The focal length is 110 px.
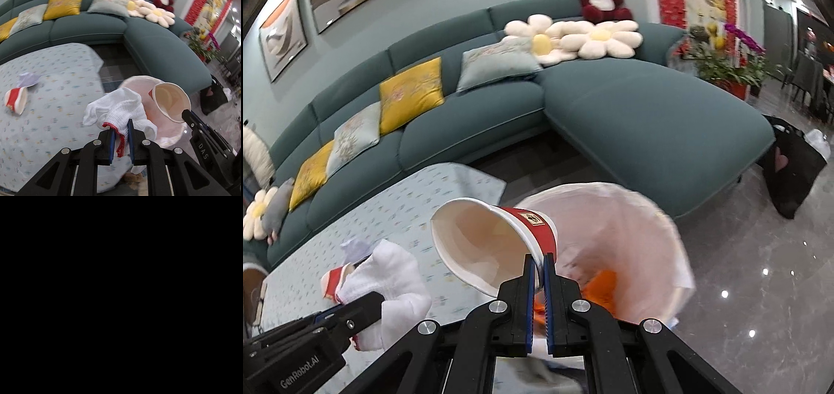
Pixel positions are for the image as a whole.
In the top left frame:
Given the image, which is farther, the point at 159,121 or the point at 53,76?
the point at 159,121

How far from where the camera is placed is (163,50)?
66.0cm

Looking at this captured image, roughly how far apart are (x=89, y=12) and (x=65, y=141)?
1119 mm

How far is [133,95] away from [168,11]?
1933 millimetres

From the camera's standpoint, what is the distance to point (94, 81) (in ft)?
1.12

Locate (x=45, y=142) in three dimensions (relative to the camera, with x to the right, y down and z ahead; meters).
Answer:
(-0.199, 0.120, 0.207)

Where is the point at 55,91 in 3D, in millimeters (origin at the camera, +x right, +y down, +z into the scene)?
(-207, -19, 289)

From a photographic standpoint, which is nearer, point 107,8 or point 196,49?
point 107,8

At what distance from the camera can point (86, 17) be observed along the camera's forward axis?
2.372 feet

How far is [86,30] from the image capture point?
2.359ft

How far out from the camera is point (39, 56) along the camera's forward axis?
0.35 m

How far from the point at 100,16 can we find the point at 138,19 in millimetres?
465

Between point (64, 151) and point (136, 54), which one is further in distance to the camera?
point (136, 54)

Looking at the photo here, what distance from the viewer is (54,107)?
0.26m

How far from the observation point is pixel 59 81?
30.9 cm

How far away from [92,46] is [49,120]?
1131 mm

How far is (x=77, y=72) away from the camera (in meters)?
0.35
